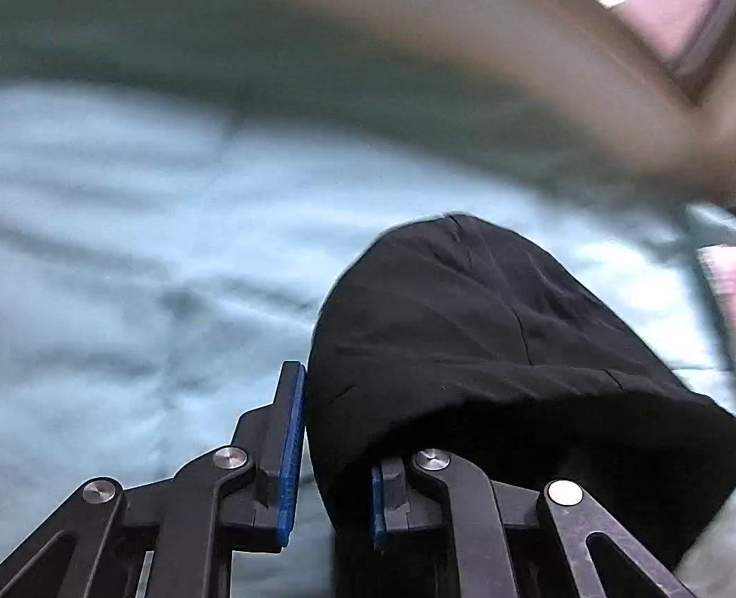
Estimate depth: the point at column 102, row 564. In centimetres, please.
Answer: Approximately 5.0 cm.
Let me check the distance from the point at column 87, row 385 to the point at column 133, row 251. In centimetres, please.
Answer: Approximately 8.5 cm.
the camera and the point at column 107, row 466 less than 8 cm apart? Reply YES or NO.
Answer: NO.
